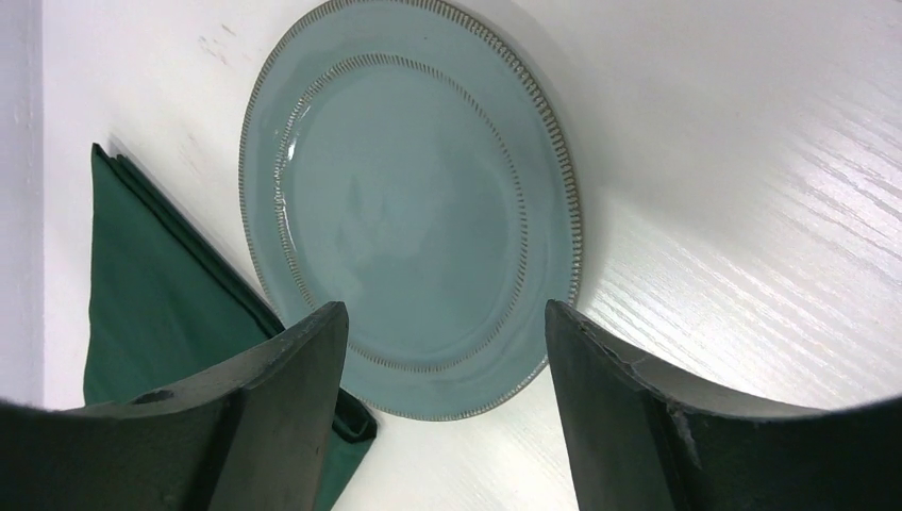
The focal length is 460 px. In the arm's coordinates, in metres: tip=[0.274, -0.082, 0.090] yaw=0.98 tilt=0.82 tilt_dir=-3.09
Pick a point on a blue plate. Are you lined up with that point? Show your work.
Blue plate: at (412, 202)
Where the gripper would land if lowered vertically: (527, 261)
Gap right in the image ≈ -0.069 m
Gap up in the image ≈ 0.020 m
Image right, in the arm's axes = (cos(yaw), sin(yaw)) = (cos(0.98), sin(0.98)) = (0.557, 0.830)
Image up, in the arm's axes = (-sin(yaw), cos(yaw)) = (-0.830, 0.557)
Move = gap right × image right + gap up × image up = -0.069 × (0.557, 0.830) + 0.020 × (-0.830, 0.557) = (-0.055, -0.046) m
Goal = tip + move = (0.274, -0.082) + (-0.055, -0.046) = (0.219, -0.128) m
Distance to move = √((-0.055)² + (-0.046)²) = 0.072 m
Lined up (within 0.02 m)? 0.072 ≥ 0.02, so no
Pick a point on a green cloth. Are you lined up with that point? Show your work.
Green cloth: at (180, 314)
Where the gripper would land if lowered vertically: (527, 261)
Gap right in the image ≈ -0.328 m
Gap up in the image ≈ -0.098 m
Image right, in the arm's axes = (cos(yaw), sin(yaw)) = (cos(0.98), sin(0.98)) = (0.557, 0.830)
Image up, in the arm's axes = (-sin(yaw), cos(yaw)) = (-0.830, 0.557)
Move = gap right × image right + gap up × image up = -0.328 × (0.557, 0.830) + (-0.098) × (-0.830, 0.557) = (-0.101, -0.327) m
Goal = tip + move = (0.274, -0.082) + (-0.101, -0.327) = (0.173, -0.409) m
Distance to move = √((-0.101)² + (-0.327)²) = 0.342 m
Lined up (within 0.02 m)? 0.342 ≥ 0.02, so no
